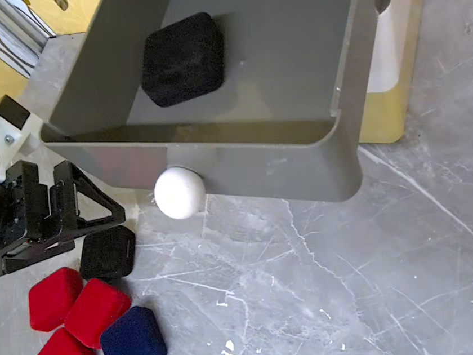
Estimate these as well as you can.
The width across the white knob seen at (x=181, y=186) works out to 3 cm.
From the lens, the white knob seen at (x=181, y=186) is about 22 cm away.
